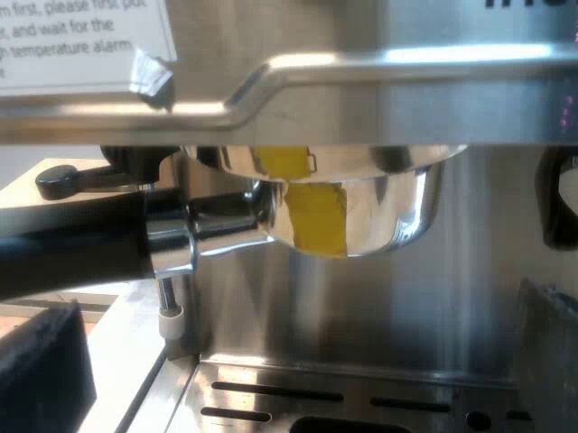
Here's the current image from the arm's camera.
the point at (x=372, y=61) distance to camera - 9.3 centimetres.
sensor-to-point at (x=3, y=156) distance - 70.5 centimetres.
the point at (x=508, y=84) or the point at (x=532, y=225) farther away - The point at (x=532, y=225).
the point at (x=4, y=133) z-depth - 11.5 centimetres.
